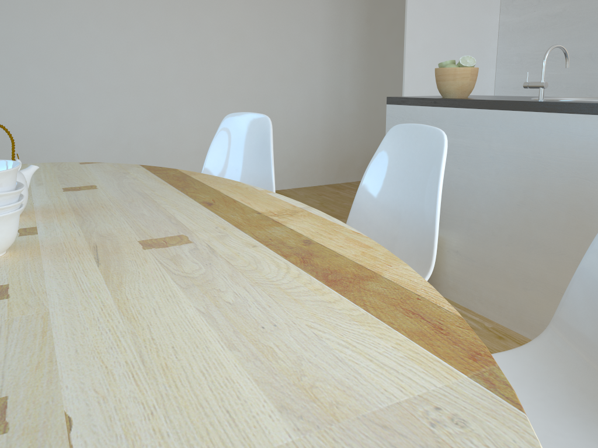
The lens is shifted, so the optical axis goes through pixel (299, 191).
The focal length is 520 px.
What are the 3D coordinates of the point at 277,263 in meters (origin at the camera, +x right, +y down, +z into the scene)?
(-0.04, 0.12, 0.86)

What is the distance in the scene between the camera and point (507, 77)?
4210 millimetres

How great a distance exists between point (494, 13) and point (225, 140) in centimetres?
295

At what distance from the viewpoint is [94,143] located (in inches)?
165

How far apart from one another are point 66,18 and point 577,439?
419 centimetres

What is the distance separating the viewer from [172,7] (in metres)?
4.29

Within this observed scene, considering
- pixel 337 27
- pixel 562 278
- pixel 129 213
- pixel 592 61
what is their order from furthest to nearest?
pixel 337 27 → pixel 592 61 → pixel 562 278 → pixel 129 213

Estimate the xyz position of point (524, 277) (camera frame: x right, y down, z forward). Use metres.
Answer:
(0.91, 0.35, 2.09)

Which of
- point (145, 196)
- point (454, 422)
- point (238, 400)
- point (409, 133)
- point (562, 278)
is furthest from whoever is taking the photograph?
point (562, 278)

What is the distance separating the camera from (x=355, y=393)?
50 centimetres

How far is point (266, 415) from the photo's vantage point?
1.53 feet

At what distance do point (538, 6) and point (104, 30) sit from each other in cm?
334

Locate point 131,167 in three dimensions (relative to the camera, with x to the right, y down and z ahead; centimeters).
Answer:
(-60, -9, 186)

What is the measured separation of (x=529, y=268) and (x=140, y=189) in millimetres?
1525

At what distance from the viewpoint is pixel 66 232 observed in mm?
1049

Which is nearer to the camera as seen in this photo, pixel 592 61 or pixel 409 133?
pixel 409 133

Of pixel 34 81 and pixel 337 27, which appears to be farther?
pixel 337 27

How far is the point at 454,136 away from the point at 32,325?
6.70ft

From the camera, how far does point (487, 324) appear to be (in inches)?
87.8

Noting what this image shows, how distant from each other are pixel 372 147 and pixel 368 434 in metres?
5.17

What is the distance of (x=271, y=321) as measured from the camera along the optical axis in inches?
25.6

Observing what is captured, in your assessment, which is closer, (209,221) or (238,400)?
(238,400)

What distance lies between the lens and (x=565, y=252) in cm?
192
